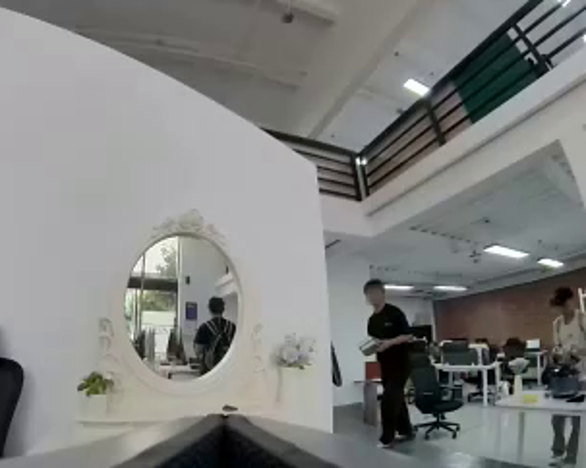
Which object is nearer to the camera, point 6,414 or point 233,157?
point 6,414

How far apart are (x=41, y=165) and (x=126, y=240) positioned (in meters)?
0.56

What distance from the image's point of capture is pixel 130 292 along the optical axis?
940mm

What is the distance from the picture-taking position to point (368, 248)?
14.587 feet

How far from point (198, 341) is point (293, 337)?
38.0 centimetres

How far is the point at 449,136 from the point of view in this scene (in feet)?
10.05

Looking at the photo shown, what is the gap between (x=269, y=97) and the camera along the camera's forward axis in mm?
5650

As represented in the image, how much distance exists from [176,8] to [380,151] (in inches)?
143.31

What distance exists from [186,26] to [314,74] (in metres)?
2.33

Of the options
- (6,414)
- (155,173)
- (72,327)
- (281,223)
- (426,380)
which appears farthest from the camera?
(426,380)

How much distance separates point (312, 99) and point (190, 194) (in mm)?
4757

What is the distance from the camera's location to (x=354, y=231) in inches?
146.52

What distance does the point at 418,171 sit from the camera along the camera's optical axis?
320.6 cm

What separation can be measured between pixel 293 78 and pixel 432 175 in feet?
11.65

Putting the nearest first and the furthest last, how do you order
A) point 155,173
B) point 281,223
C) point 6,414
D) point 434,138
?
point 6,414
point 155,173
point 281,223
point 434,138

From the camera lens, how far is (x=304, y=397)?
1.15m

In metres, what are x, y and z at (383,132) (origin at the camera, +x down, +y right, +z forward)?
(-1.341, 1.214, 3.878)

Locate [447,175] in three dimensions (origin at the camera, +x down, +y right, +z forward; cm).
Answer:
(-61.2, 156.9, 291.9)

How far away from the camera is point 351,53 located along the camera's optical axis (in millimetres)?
4350

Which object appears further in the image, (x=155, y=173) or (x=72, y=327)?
(x=155, y=173)

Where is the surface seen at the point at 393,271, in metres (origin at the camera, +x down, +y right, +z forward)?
(0.695, 1.960, 5.664)

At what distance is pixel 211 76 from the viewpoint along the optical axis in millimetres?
4951

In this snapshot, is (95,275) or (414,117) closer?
(95,275)
